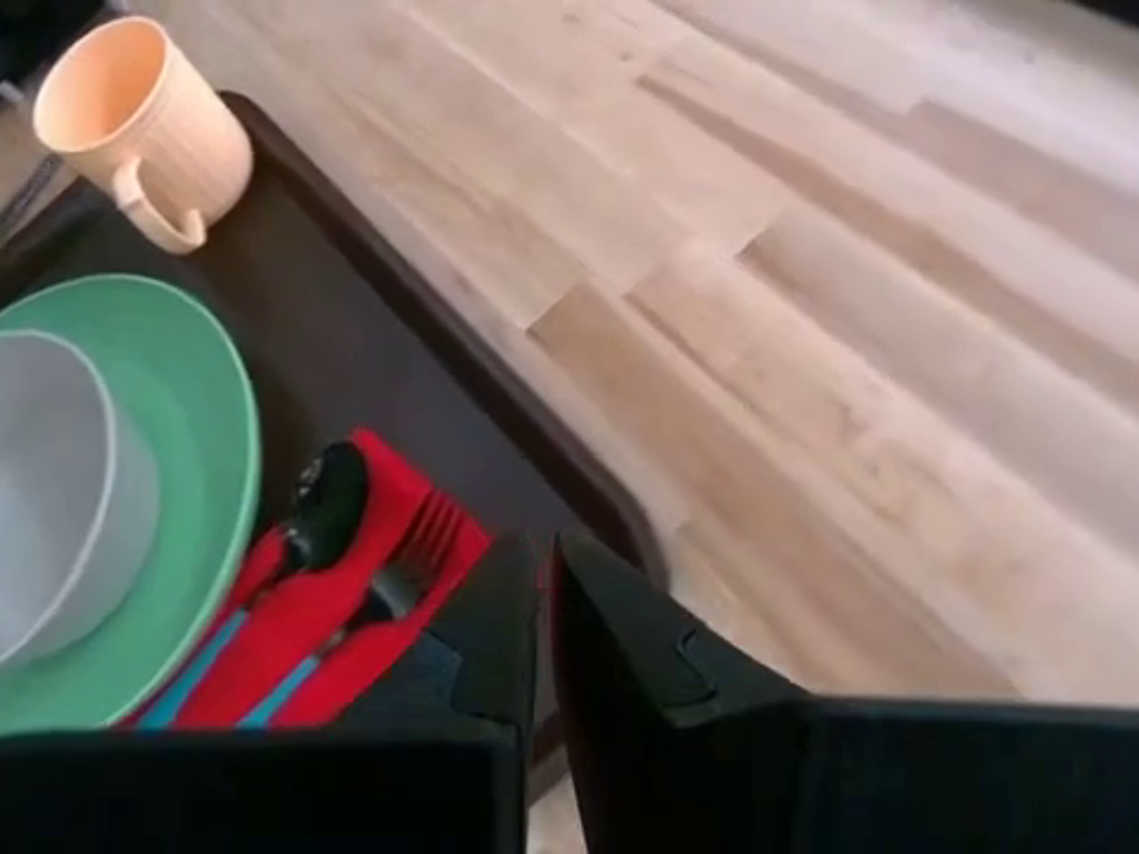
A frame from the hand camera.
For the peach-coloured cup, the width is 80mm.
